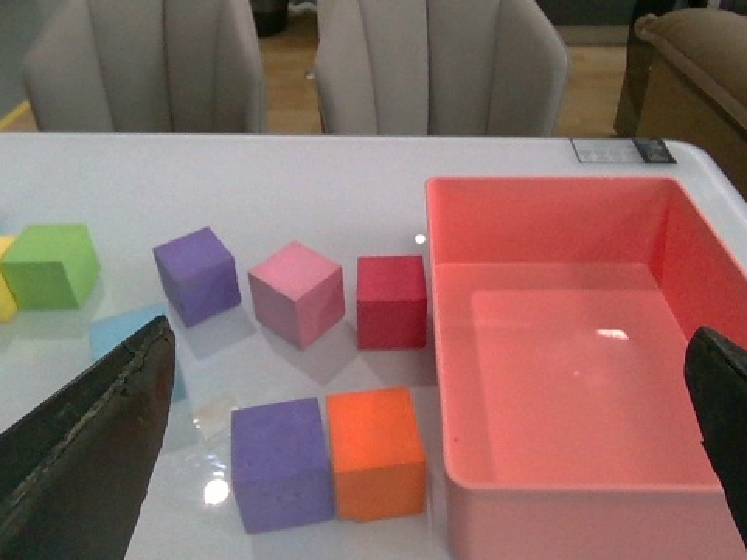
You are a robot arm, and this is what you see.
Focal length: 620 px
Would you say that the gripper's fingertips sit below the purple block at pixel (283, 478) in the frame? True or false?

False.

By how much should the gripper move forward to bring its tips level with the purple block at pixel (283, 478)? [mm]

Still 175 mm.

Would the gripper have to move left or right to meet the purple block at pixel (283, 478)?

Pretty sure it's left.

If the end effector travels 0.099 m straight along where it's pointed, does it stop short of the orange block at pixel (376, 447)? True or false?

true

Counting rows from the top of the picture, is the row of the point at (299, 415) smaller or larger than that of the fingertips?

The row number is larger for the point at (299, 415).

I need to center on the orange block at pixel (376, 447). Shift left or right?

Left, judging by the image.

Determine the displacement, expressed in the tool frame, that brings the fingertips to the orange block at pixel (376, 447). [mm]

It's 11 mm left, 273 mm down and 197 mm forward.

